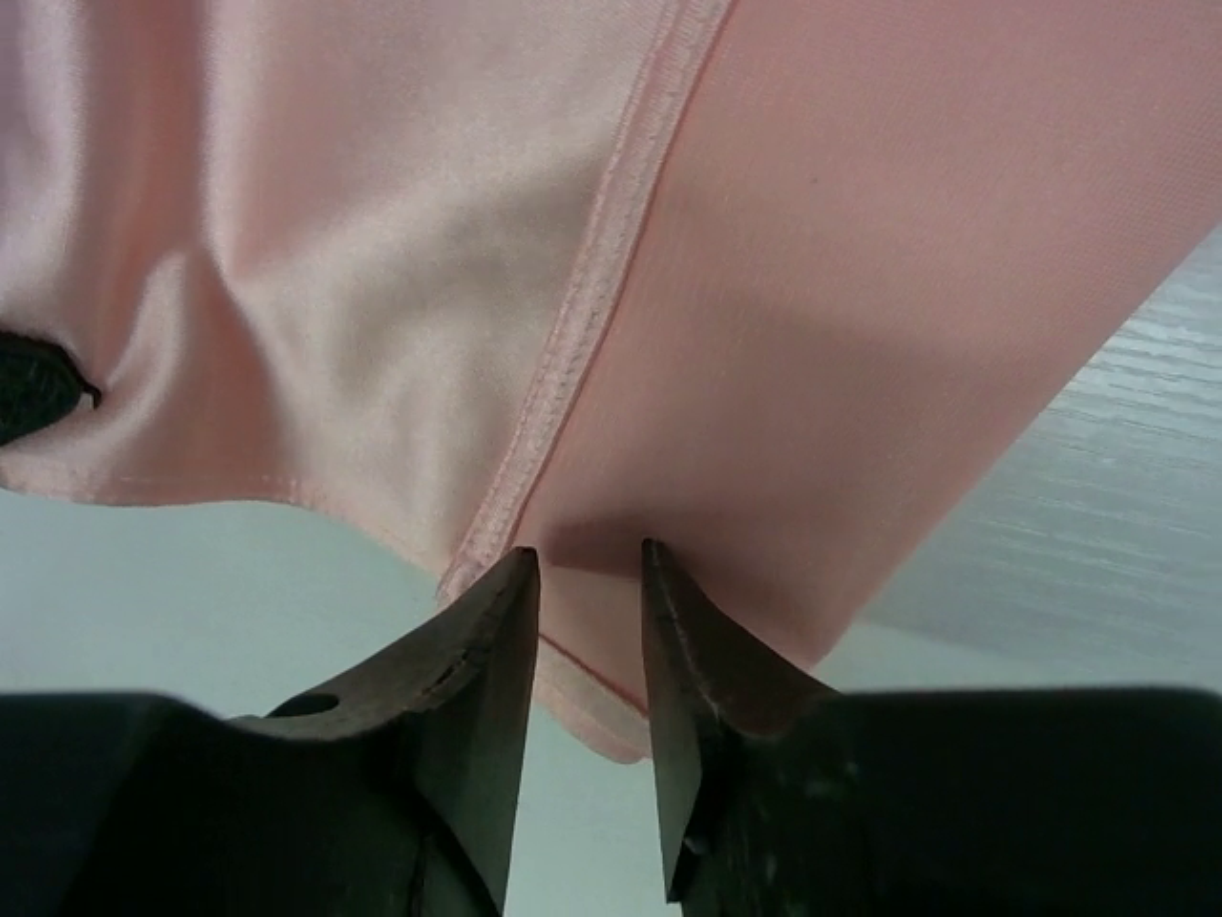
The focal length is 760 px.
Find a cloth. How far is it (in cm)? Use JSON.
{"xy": [722, 277], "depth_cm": 11.9}
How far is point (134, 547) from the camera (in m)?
0.21
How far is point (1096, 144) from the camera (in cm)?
9.5
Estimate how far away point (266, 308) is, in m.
0.15
